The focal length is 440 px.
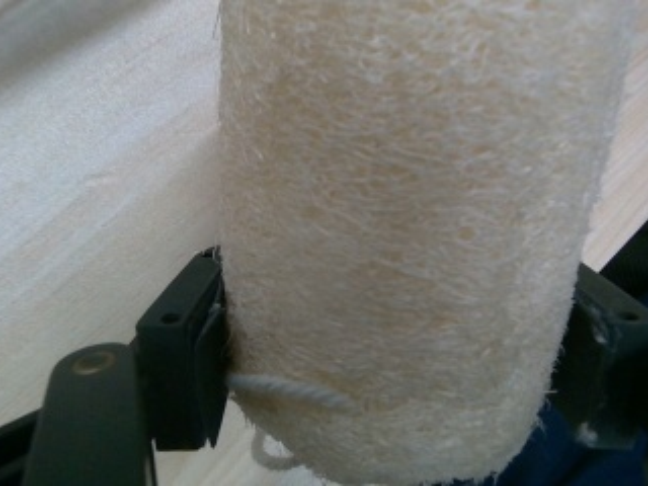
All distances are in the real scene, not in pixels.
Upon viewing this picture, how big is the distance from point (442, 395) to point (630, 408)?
34 mm

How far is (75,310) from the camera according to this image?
0.403 feet

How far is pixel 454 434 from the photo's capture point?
0.063 m

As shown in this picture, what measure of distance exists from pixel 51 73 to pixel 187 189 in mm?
43

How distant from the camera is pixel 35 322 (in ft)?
0.394

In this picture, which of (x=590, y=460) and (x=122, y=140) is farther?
(x=590, y=460)

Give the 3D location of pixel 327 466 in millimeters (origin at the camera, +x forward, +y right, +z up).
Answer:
(68, 0, -35)

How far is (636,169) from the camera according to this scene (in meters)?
0.180

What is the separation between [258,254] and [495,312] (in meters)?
0.034

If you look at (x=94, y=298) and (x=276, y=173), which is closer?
(x=276, y=173)

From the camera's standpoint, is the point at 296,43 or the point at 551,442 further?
the point at 551,442

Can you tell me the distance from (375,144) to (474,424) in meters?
0.043

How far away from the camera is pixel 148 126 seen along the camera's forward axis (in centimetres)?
12.2

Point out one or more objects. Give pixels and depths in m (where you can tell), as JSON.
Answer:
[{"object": "pale loofah sponge", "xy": [408, 233], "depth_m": 0.055}, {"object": "thin white string", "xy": [286, 389]}]

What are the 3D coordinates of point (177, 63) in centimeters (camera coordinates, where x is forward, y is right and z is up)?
(12.2, -4.0, 4.9)

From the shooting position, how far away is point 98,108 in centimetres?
11.8

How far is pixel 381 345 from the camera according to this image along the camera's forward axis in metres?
0.060

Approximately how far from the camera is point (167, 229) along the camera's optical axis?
127 mm
